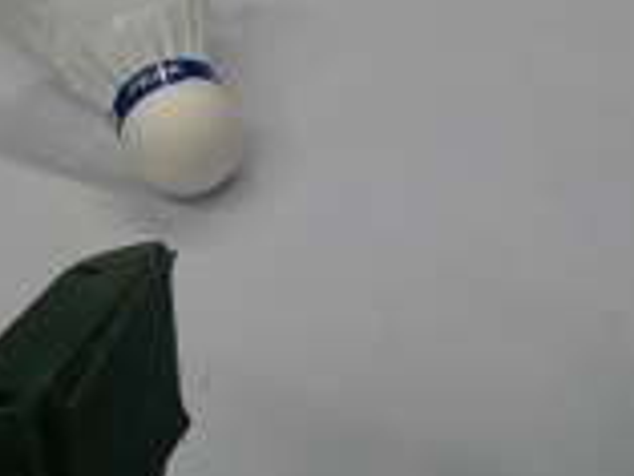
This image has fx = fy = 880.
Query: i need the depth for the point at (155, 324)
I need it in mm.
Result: 92 mm
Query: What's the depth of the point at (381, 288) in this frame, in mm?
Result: 168 mm
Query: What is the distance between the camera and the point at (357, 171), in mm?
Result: 194 mm
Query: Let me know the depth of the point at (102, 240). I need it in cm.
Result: 19.4 cm
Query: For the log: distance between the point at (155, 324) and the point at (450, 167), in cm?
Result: 11.0 cm
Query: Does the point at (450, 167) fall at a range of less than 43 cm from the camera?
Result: yes
